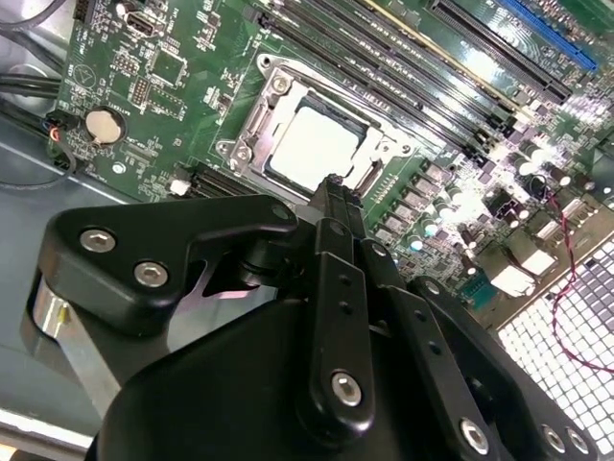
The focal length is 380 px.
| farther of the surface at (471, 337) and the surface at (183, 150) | surface at (183, 150) |
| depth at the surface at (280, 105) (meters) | 0.208 |
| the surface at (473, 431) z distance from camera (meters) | 0.064 |
